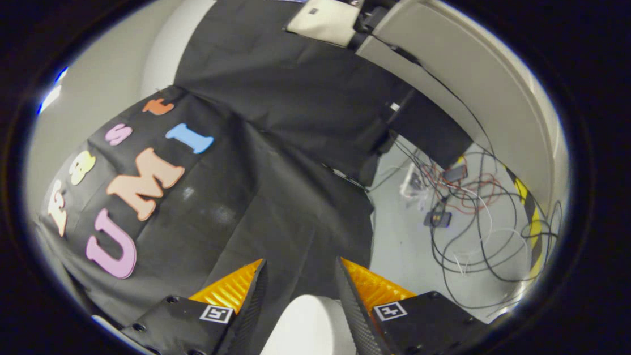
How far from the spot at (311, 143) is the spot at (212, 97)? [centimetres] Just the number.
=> 84.6
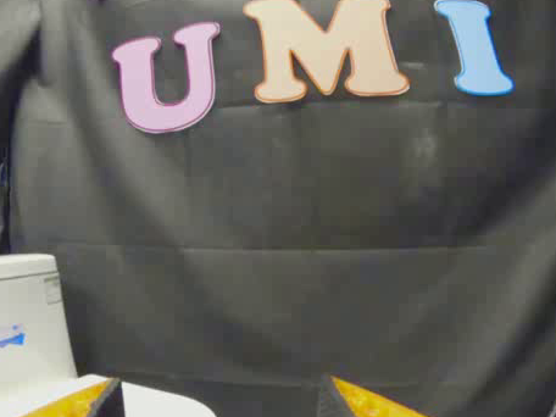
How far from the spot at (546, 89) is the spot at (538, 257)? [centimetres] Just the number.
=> 48.3
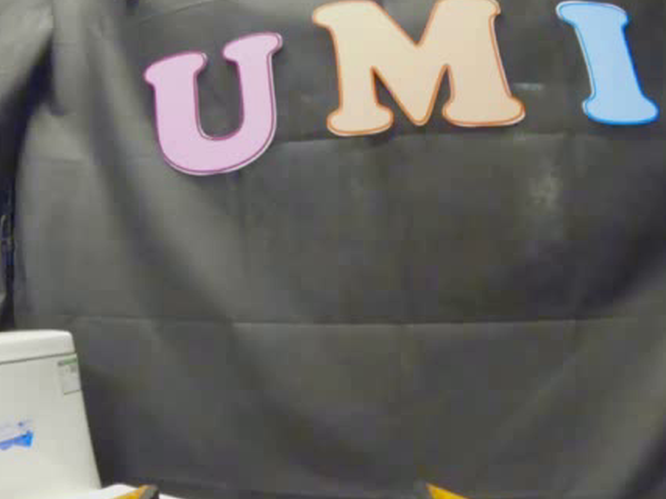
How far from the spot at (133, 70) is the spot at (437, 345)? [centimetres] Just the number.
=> 91.2
